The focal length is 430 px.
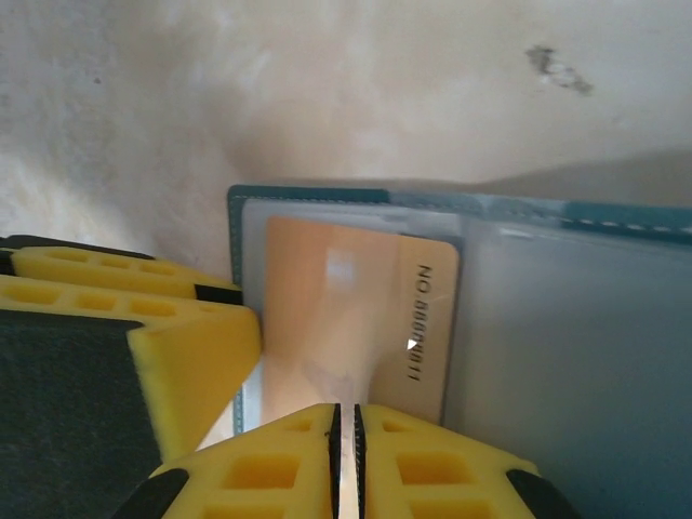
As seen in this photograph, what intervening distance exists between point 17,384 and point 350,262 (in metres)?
0.067

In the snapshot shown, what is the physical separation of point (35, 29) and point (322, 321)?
22.1 centimetres

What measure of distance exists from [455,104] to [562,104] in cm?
2.0

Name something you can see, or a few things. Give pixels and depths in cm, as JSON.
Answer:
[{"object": "tan-gold credit card", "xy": [357, 314], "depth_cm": 9.7}]

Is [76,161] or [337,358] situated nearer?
[337,358]

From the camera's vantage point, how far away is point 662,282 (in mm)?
61

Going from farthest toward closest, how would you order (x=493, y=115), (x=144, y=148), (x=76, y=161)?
(x=76, y=161), (x=144, y=148), (x=493, y=115)

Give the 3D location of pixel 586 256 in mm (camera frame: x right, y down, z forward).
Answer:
(38, -1, 67)

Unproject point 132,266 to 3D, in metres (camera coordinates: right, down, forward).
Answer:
(-0.064, 0.001, 0.126)

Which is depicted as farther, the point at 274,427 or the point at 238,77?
the point at 238,77

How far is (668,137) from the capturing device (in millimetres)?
67

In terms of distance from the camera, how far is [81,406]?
8.0 cm

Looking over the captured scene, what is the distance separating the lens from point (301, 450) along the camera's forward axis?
0.070 metres

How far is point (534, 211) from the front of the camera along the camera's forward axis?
7.6 cm

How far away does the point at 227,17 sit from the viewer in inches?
4.84

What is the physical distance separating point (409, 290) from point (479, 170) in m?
0.028

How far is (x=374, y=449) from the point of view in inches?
2.76

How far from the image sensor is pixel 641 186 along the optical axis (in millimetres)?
70
